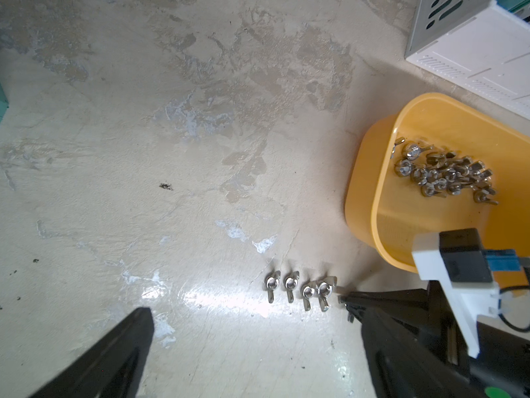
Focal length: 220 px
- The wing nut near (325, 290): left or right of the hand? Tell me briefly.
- The answer is right.
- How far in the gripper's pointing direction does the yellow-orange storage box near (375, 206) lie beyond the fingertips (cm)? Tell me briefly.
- It's 11.5 cm.
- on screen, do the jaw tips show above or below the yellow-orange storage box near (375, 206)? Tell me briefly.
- The jaw tips appear below the yellow-orange storage box near (375, 206) in the 2D image.
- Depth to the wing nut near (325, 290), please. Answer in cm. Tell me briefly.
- About 27.0 cm.
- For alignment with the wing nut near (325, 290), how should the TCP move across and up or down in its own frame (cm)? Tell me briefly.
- Go 7.8 cm right and 13.2 cm down.
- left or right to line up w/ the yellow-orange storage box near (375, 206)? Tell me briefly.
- Right for the yellow-orange storage box near (375, 206).
